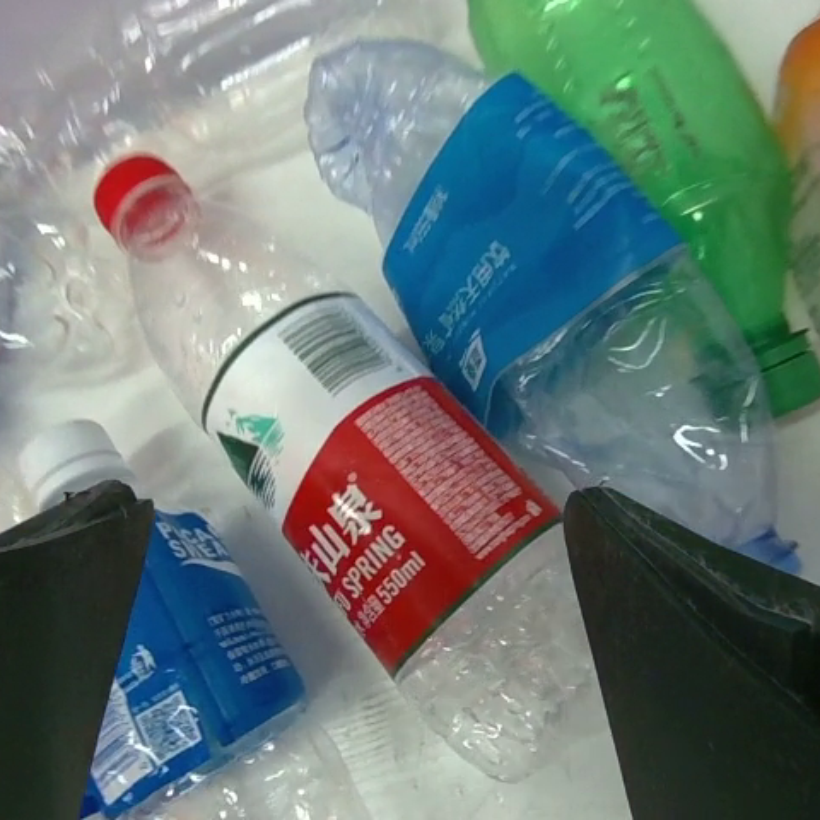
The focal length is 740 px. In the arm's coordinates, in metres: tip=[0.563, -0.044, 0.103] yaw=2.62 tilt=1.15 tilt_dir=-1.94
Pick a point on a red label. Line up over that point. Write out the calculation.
Red label: at (417, 508)
Where the gripper would land: (396, 517)
Offset right in the picture ≈ 0.005 m
Offset up in the picture ≈ 0.002 m
Picture right, in the arm's axes = (cos(yaw), sin(yaw)) = (cos(2.62), sin(2.62)) = (-0.867, 0.498)
Picture up, in the arm's axes = (-sin(yaw), cos(yaw)) = (-0.498, -0.867)
Move = offset right × picture right + offset up × picture up = 0.005 × (-0.867, 0.498) + 0.002 × (-0.498, -0.867) = (-0.005, 0.001) m
Goal = tip + move = (0.563, -0.044) + (-0.005, 0.001) = (0.558, -0.043) m
Distance to move = √((-0.005)² + 0.001²) = 0.005 m
Lined up before moving (within 0.02 m)? 0.005 < 0.02, so yes
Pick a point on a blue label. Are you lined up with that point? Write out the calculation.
Blue label: at (532, 229)
Where the gripper would land: (396, 517)
Offset right in the picture ≈ 0.036 m
Offset up in the picture ≈ 0.072 m
Picture right, in the arm's axes = (cos(yaw), sin(yaw)) = (cos(2.62), sin(2.62)) = (-0.867, 0.498)
Picture up, in the arm's axes = (-sin(yaw), cos(yaw)) = (-0.498, -0.867)
Move = offset right × picture right + offset up × picture up = 0.036 × (-0.867, 0.498) + 0.072 × (-0.498, -0.867) = (-0.067, -0.044) m
Goal = tip + move = (0.563, -0.044) + (-0.067, -0.044) = (0.496, -0.088) m
Distance to move = √((-0.067)² + (-0.044)²) = 0.080 m
Lined up (within 0.02 m)? 0.080 ≥ 0.02, so no
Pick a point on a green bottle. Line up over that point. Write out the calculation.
Green bottle: at (627, 60)
Where the gripper would land: (396, 517)
Offset right in the picture ≈ 0.063 m
Offset up in the picture ≈ 0.113 m
Picture right, in the arm's axes = (cos(yaw), sin(yaw)) = (cos(2.62), sin(2.62)) = (-0.867, 0.498)
Picture up, in the arm's axes = (-sin(yaw), cos(yaw)) = (-0.498, -0.867)
Move = offset right × picture right + offset up × picture up = 0.063 × (-0.867, 0.498) + 0.113 × (-0.498, -0.867) = (-0.111, -0.067) m
Goal = tip + move = (0.563, -0.044) + (-0.111, -0.067) = (0.452, -0.111) m
Distance to move = √((-0.111)² + (-0.067)²) = 0.130 m
Lined up before moving (within 0.02 m)? 0.130 ≥ 0.02, so no
